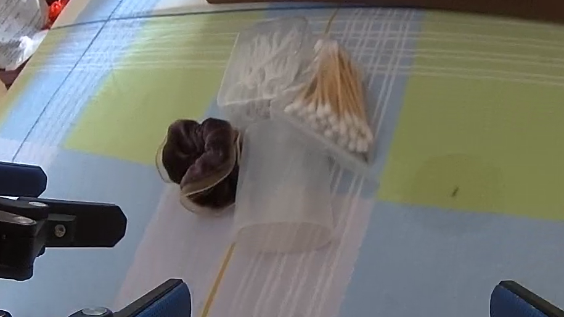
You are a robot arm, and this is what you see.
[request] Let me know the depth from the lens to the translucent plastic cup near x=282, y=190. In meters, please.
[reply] about 0.264 meters
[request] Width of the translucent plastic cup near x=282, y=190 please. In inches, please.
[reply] about 2.1 inches
